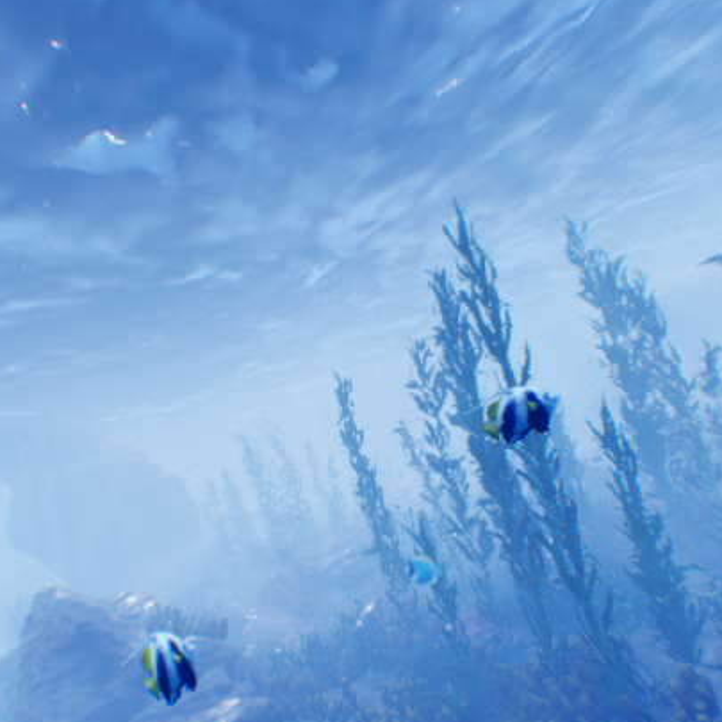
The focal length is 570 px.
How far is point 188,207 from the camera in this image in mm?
14984

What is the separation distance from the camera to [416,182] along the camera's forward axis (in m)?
18.2

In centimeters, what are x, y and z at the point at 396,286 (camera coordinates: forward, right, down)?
(2994, 181, -368)

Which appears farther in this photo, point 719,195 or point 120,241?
point 719,195

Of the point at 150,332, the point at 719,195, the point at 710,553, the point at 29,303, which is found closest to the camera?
the point at 710,553

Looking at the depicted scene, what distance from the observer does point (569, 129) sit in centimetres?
1813

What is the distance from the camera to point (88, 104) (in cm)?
1037

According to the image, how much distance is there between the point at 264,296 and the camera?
24.3 meters

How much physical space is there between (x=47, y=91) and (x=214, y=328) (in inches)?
675

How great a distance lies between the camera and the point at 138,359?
27.3 m

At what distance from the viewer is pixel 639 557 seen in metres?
9.42

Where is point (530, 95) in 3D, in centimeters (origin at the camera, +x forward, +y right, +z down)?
(1531, 428, -662)

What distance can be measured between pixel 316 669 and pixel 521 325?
192 feet

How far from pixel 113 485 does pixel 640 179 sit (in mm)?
32349

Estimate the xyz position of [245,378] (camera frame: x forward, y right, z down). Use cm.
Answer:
(4214, -859, 152)

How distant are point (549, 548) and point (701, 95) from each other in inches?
665

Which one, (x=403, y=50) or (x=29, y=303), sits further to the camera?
(x=29, y=303)

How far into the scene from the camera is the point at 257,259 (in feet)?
65.6

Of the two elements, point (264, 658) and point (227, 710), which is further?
point (264, 658)

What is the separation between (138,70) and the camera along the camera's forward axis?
1003 cm

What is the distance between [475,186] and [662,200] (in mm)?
15964

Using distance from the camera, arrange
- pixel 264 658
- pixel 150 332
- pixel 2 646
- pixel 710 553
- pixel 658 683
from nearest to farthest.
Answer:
1. pixel 658 683
2. pixel 710 553
3. pixel 264 658
4. pixel 150 332
5. pixel 2 646

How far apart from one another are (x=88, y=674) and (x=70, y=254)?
10.4 m
